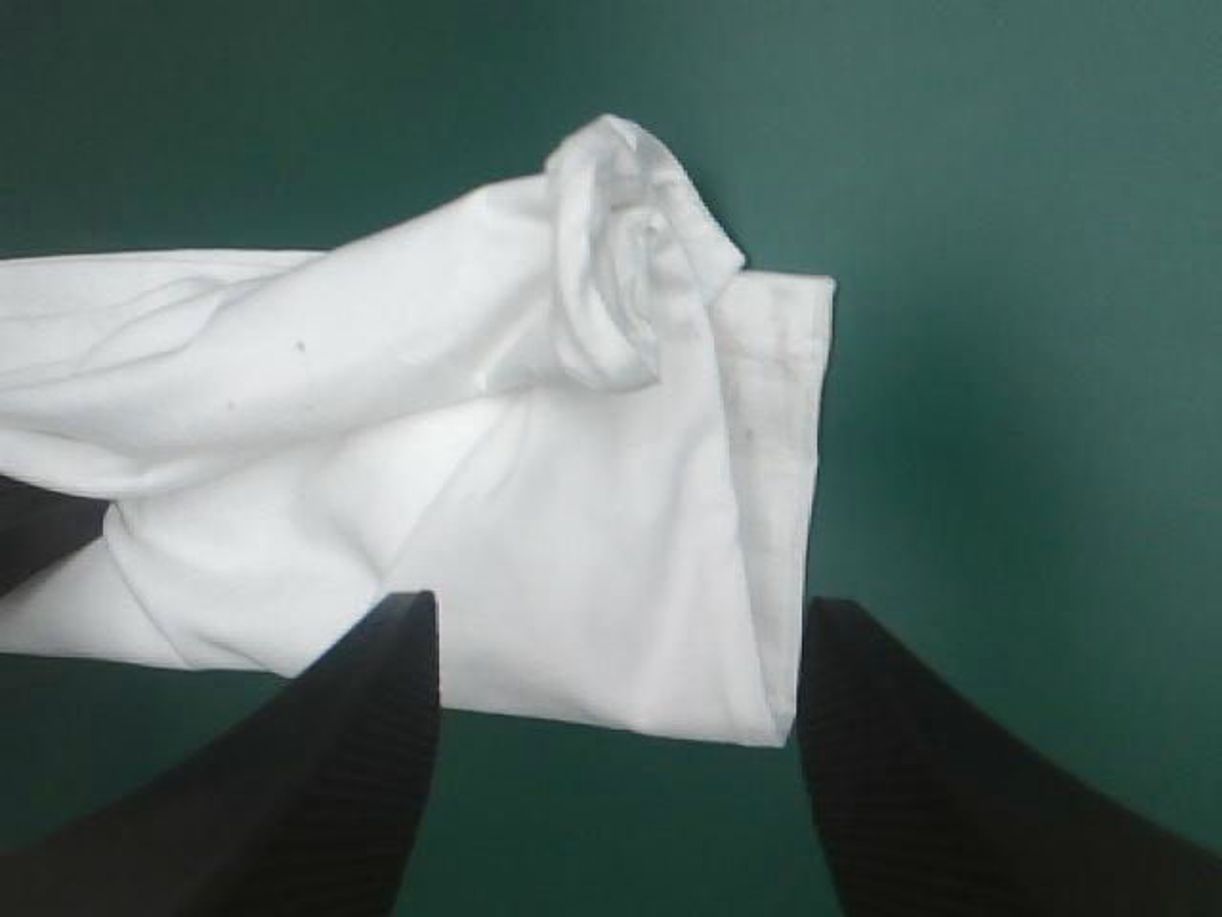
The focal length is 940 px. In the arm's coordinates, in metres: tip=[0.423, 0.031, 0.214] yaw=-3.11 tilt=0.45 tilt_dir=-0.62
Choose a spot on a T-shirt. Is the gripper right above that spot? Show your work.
T-shirt: at (480, 480)
Spot straight below the gripper: (795, 497)
Gap right in the picture ≈ -0.083 m
Gap up in the picture ≈ 0.001 m
Picture right, in the arm's axes = (cos(yaw), sin(yaw)) = (cos(-3.11), sin(-3.11)) = (-1.000, -0.032)
Picture up, in the arm's axes = (-sin(yaw), cos(yaw)) = (0.032, -1.000)
Move = gap right × picture right + gap up × picture up = -0.083 × (-1.000, -0.032) + 0.001 × (0.032, -1.000) = (0.083, 0.002) m
New position = tip + move = (0.423, 0.031) + (0.083, 0.002) = (0.506, 0.033) m
Distance to move = √(0.083² + 0.002²) = 0.083 m
Lined up (within 0.02 m)? 0.083 ≥ 0.02, so no
